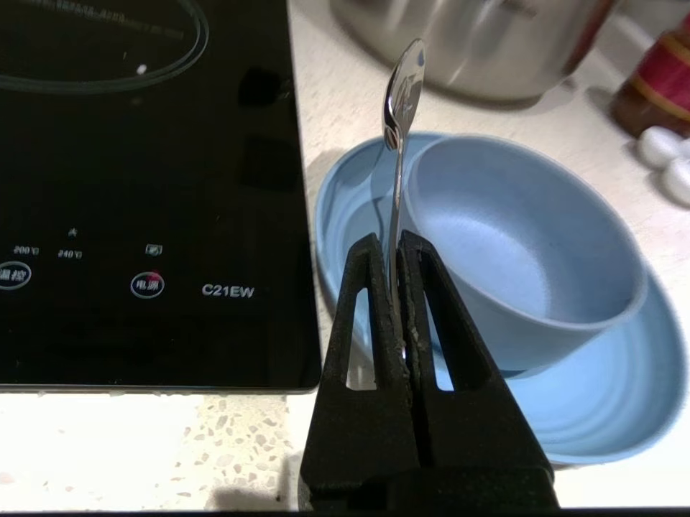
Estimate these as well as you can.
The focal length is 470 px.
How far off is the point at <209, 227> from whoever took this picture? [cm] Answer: approx. 22.0 centimeters
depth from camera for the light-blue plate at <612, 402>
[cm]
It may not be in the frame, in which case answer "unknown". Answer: approx. 21.7 centimeters
